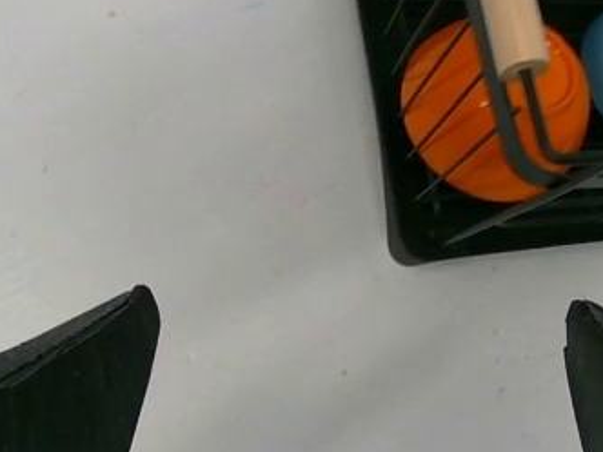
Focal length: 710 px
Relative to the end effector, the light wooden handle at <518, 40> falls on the right.
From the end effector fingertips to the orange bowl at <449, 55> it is 10.7 inches.
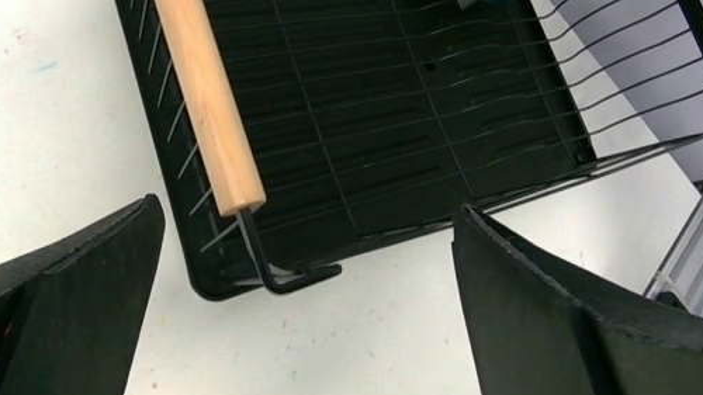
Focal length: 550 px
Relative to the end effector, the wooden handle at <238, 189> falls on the left.
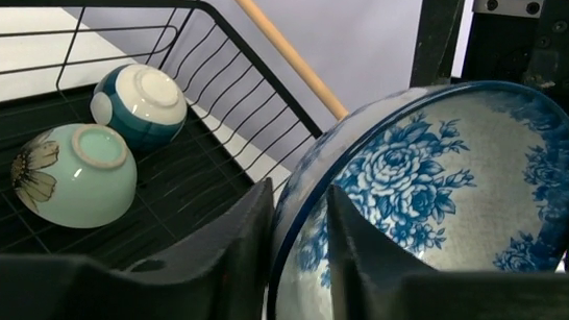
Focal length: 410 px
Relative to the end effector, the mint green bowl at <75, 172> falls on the left.
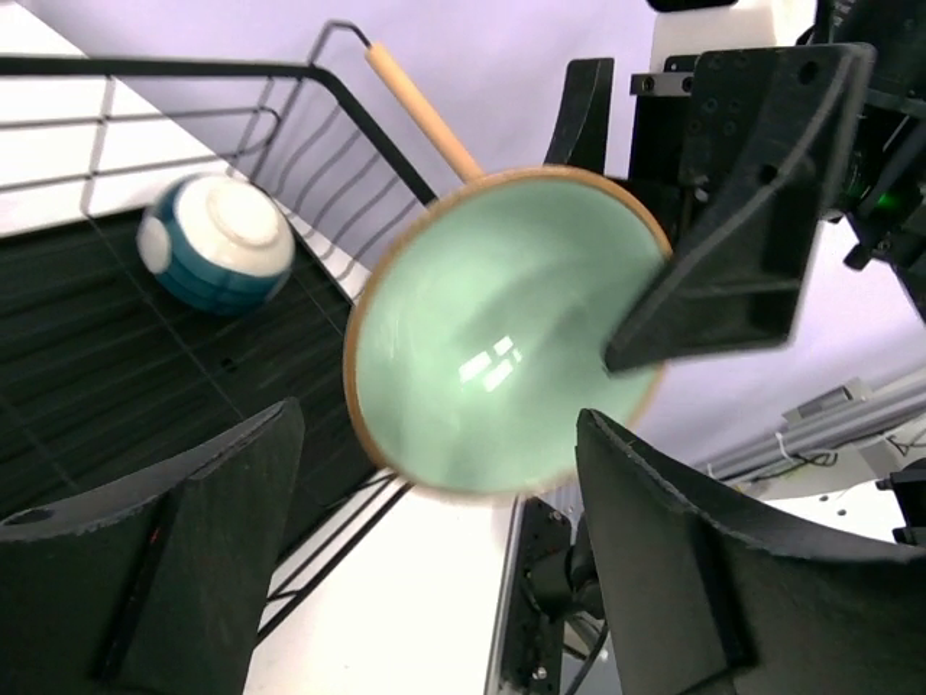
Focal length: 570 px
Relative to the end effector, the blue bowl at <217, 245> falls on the left.
